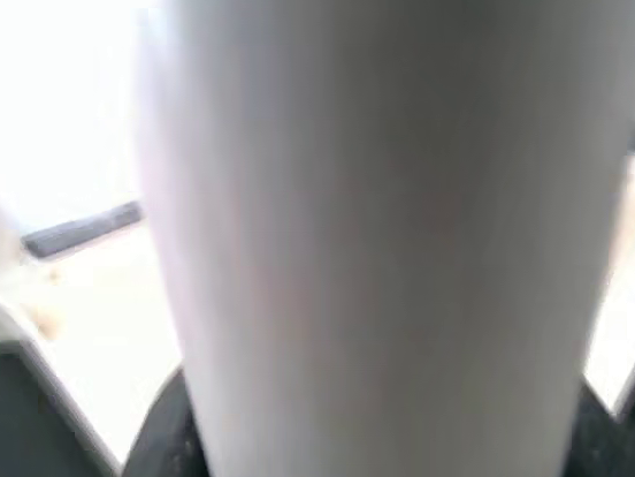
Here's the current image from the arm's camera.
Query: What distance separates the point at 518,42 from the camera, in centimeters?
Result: 4.0cm.
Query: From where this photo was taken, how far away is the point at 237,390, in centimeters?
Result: 5.7cm.
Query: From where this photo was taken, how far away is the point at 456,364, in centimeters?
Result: 5.1cm.
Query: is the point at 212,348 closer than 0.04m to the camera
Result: No.
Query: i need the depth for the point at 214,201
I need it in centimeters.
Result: 4.7cm.
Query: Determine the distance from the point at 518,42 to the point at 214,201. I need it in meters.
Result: 0.031m.
